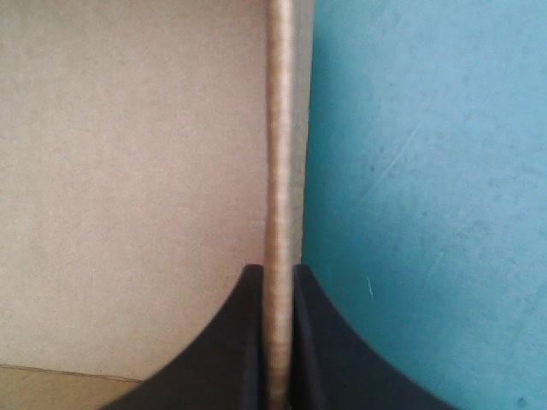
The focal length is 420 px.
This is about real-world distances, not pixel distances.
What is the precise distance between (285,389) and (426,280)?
0.400 ft

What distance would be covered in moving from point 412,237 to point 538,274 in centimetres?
5.4

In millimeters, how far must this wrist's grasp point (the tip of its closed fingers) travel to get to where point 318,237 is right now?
90

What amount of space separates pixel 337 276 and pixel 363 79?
9.7 cm

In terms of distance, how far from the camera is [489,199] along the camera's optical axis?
192 mm

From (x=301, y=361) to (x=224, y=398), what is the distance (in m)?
0.023

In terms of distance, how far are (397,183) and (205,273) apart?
9.9 centimetres

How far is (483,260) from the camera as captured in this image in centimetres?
19.1

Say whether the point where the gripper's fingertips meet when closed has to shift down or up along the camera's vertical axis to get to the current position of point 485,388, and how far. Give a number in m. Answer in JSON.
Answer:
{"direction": "down", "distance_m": 0.058}

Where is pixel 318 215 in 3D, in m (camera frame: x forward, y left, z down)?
(0.210, -0.023, 0.015)

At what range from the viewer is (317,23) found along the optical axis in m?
0.213

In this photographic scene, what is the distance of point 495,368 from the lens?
0.188 m

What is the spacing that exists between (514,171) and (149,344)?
0.181 metres

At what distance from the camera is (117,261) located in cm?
18.9

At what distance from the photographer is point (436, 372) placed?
193 millimetres

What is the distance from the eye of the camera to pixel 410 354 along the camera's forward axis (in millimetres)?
196

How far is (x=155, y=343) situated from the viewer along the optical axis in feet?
0.628

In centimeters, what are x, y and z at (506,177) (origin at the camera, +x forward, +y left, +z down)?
(19.0, -10.4, -0.3)

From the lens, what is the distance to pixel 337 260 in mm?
206

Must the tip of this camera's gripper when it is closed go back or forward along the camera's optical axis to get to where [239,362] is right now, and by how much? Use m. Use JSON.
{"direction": "back", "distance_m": 0.050}

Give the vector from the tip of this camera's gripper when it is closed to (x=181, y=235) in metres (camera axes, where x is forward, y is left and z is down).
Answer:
(0.063, 0.041, -0.010)

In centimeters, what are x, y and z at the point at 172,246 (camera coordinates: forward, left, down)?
(18.6, 4.4, 2.7)
